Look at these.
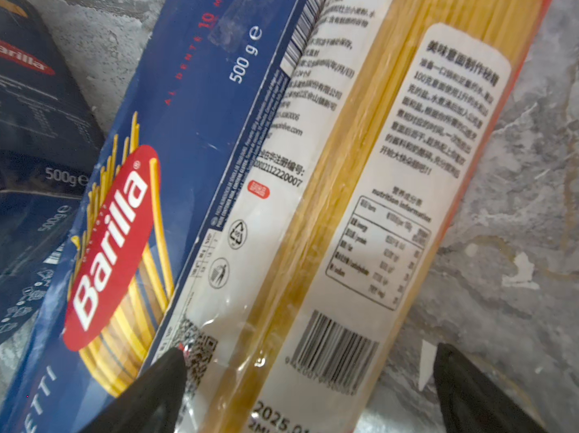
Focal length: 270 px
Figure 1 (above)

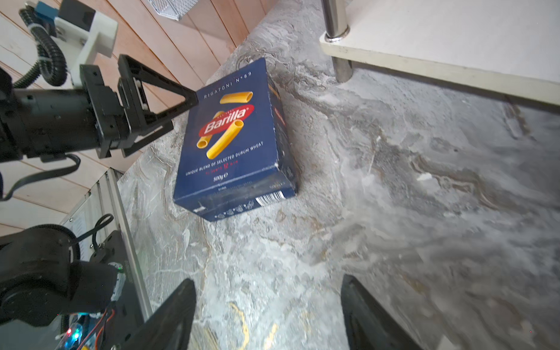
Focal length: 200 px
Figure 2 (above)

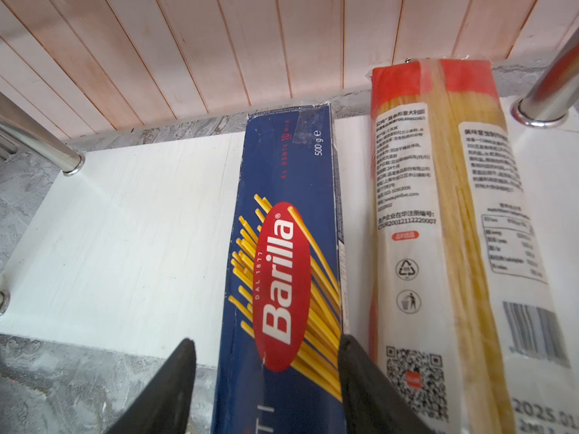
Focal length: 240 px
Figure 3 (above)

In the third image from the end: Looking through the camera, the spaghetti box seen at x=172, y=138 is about 11.1 cm away.
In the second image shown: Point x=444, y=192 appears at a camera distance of 20.0 cm.
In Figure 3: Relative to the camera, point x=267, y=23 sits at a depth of 30.2 cm.
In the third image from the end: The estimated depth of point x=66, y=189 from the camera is 13.3 cm.
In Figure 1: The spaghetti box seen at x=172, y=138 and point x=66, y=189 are 6.3 cm apart.
